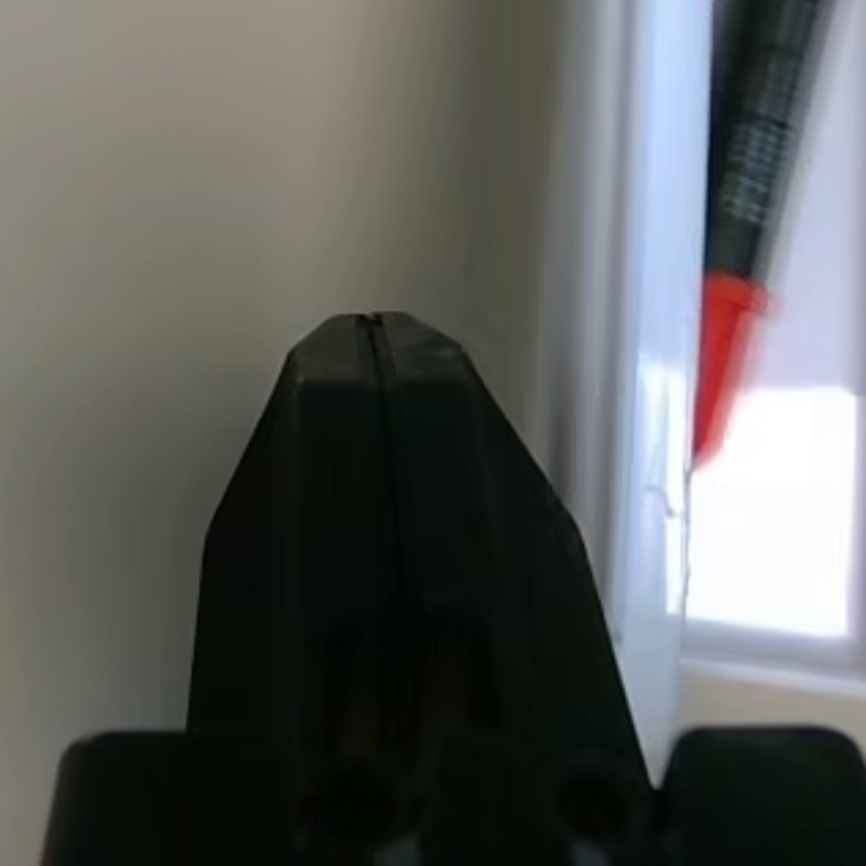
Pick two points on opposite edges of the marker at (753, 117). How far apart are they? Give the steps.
Physical size ~ 1.5 cm
Opposite edges: (711, 107), (799, 128)
Apparent size = sqrt((799 - 711)**2 + (128 - 107)**2) = 90 px
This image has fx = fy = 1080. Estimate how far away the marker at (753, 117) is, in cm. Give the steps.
Depth = focal length * physical size / apparent size = 1080 * 1.5 / 90 = 18.0 cm
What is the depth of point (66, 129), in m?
0.22
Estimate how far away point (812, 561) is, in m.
0.18
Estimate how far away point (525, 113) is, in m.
0.20
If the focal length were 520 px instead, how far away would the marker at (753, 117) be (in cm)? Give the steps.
Depth = focal length * physical size / apparent size = 520 * 1.5 / 90 = 8.7 cm
